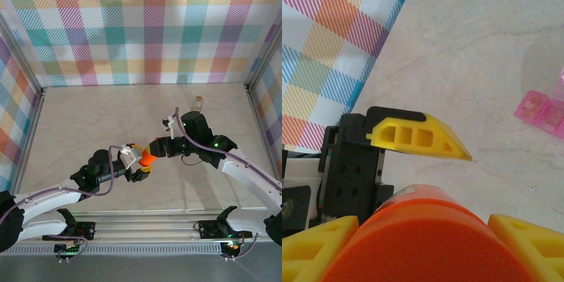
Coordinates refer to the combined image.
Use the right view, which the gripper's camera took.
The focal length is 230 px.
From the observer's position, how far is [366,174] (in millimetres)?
177

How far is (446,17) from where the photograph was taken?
0.48 metres

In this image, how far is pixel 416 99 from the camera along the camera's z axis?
483 mm

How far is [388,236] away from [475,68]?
1.264ft

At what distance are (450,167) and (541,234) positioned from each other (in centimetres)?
31.3

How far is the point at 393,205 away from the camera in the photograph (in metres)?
0.08

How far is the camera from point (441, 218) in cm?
6.2

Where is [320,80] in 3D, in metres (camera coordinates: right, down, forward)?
(-0.291, -0.171, 0.642)

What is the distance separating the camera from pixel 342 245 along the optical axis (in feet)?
0.24

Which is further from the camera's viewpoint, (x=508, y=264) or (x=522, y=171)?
(x=522, y=171)

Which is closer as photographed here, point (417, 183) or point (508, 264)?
point (508, 264)

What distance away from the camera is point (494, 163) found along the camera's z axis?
1.106 feet

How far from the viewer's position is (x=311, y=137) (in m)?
0.70

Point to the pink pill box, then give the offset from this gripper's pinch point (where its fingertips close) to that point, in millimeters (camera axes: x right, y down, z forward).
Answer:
[558,112], offset (162, -69, 184)

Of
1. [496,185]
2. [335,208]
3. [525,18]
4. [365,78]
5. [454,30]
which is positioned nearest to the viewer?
[335,208]

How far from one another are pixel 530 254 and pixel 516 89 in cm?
31.6

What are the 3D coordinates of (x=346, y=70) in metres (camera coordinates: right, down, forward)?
(-0.226, -0.208, 0.675)

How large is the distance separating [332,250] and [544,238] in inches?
2.53
